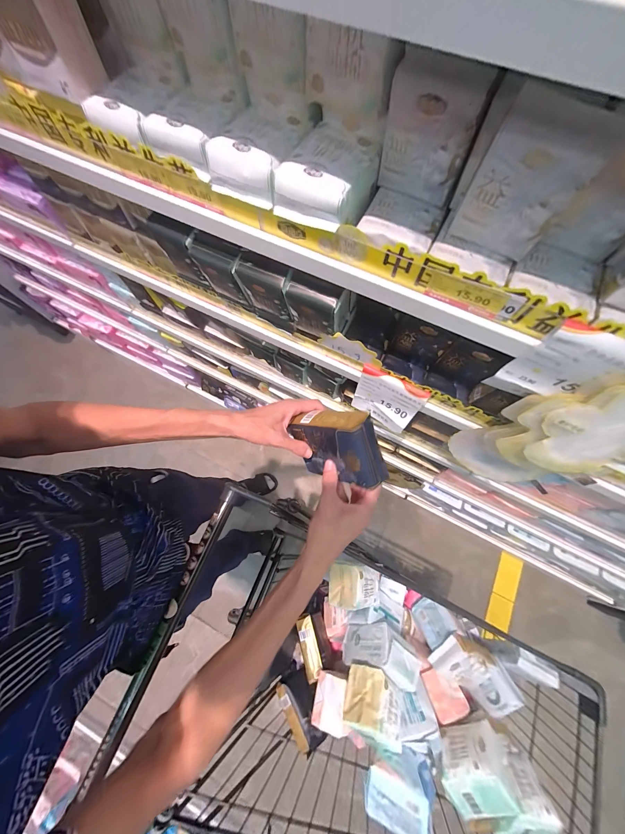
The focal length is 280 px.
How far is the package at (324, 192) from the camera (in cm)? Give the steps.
Edge pixels: (274, 189), (374, 189)
True size ≈ 12.5 cm
Size in pixels = 374 − 274 = 100 px
Distance = focal length × true size / size in pixels = 280 × 12.5 / 100 = 35.0 cm
